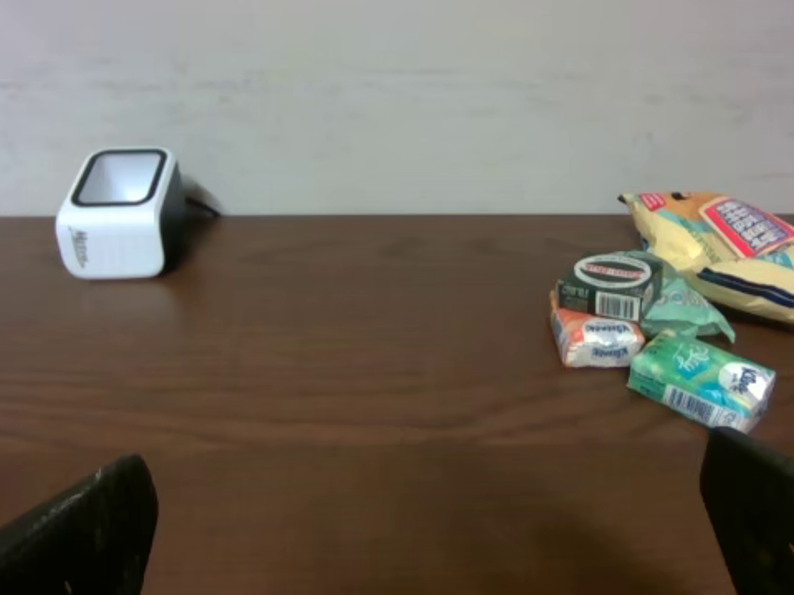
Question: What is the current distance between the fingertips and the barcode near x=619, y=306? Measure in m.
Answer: 0.327 metres

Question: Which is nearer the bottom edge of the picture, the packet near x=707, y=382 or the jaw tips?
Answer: the jaw tips

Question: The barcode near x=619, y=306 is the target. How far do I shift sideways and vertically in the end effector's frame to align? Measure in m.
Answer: 0.146 metres to the right / 0.096 metres down

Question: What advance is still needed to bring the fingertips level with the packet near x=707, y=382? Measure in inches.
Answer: 8.1 inches

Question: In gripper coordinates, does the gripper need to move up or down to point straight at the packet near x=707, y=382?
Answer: down

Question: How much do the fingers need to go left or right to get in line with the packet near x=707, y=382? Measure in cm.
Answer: 17.9 centimetres to the right

